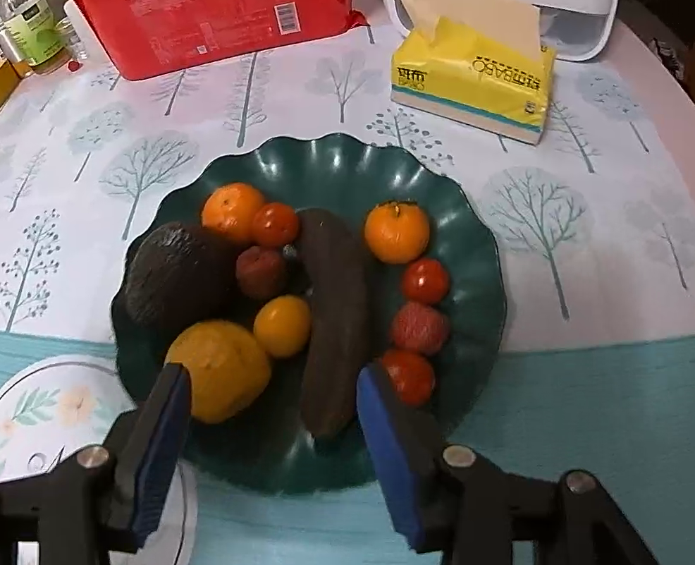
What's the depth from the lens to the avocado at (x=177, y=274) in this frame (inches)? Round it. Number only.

9

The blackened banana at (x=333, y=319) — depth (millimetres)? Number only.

222

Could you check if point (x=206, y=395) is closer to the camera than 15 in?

Yes

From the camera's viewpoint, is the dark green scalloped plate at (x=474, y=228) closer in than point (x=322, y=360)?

No

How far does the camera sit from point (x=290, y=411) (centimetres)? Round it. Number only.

23

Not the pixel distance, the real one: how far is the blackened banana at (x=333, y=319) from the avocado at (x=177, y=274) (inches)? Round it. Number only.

3

